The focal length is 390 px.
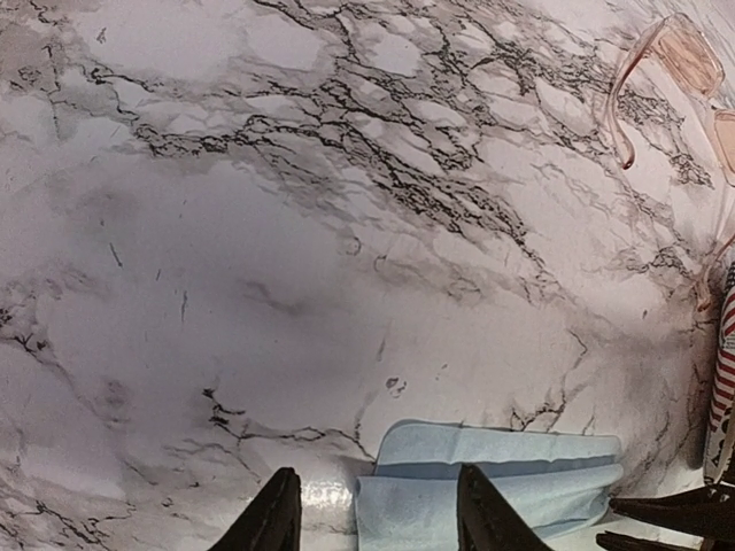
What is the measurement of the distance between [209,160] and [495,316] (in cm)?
12.0

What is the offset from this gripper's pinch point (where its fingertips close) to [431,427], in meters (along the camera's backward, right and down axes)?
(-0.044, 0.020, 0.001)

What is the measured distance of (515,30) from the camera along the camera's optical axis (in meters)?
0.16

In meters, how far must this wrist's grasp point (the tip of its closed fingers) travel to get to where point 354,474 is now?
0.04

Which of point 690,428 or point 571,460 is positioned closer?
point 571,460

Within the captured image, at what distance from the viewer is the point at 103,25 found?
0.11 meters

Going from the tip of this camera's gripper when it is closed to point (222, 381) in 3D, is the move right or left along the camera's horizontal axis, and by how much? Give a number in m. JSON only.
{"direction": "left", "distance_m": 0.051}

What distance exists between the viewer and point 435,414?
13.8cm

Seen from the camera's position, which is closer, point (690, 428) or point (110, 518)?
point (110, 518)

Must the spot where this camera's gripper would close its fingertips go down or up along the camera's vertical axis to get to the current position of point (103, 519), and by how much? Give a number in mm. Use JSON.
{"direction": "down", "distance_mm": 35}

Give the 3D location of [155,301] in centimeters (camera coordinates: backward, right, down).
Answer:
(-11.3, -7.2, 0.6)

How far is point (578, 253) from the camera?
0.16 metres

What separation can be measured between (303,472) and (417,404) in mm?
48

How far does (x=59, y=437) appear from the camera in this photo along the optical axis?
0.327 feet

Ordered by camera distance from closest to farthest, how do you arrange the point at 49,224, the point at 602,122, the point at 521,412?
the point at 49,224
the point at 521,412
the point at 602,122

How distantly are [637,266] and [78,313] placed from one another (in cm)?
25.0

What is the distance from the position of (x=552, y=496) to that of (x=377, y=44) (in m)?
0.21

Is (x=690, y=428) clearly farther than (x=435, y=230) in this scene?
Yes

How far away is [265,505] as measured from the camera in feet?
0.24

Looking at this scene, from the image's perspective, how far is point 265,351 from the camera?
0.403ft

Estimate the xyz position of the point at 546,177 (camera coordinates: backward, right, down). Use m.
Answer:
(-0.157, 0.076, -0.047)

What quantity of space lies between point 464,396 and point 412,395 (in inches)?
0.84

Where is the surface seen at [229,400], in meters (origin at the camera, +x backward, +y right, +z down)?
(-0.119, -0.048, 0.039)

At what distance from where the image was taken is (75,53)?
0.340 feet

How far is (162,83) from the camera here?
0.376ft

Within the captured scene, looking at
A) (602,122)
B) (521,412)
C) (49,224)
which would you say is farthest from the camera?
(602,122)
